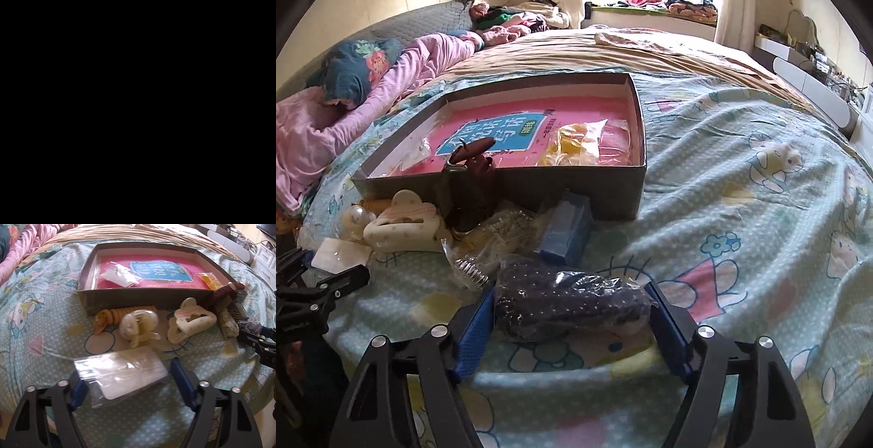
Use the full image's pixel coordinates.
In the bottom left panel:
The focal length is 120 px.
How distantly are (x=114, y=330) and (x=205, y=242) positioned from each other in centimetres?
89.9

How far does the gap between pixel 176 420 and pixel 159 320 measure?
0.389 ft

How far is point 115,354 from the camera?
0.108m

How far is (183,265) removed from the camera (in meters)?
0.259

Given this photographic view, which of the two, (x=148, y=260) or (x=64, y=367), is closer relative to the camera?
(x=64, y=367)

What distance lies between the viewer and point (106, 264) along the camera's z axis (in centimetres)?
23.3

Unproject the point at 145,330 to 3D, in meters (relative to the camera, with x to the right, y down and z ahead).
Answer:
(0.006, -0.005, 0.107)

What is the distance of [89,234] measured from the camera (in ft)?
1.520

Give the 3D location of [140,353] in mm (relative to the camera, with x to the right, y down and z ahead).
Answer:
(2, 17, 115)

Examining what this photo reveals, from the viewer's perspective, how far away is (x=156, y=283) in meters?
0.194

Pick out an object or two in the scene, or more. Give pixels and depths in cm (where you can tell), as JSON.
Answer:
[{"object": "shallow box", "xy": [133, 298], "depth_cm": 13.4}, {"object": "yellow packet", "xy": [211, 280], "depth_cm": 20.3}, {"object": "clear plastic bag", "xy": [121, 373]}, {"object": "white packet", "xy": [119, 275], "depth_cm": 18.3}, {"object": "orange spiral tie", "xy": [113, 316]}]

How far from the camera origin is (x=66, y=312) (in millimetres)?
150

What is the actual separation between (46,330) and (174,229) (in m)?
1.115

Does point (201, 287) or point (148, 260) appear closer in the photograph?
point (201, 287)

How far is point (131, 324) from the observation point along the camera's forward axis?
104 mm

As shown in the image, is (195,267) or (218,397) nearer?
(218,397)

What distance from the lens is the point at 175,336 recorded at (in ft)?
0.433

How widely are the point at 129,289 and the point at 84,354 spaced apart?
85 millimetres
